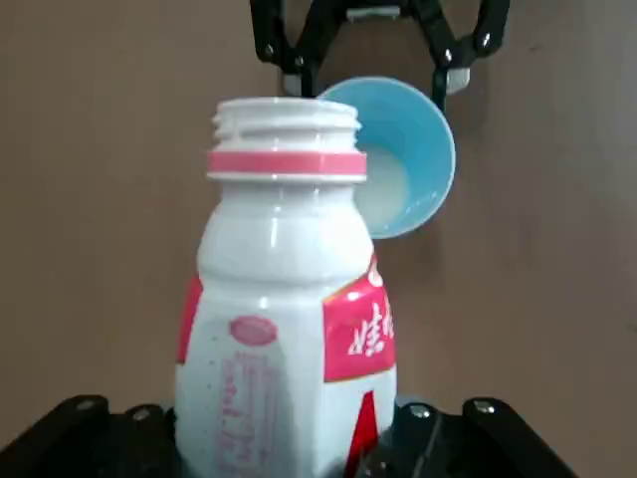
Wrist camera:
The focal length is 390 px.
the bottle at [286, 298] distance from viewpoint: 8.3 cm.
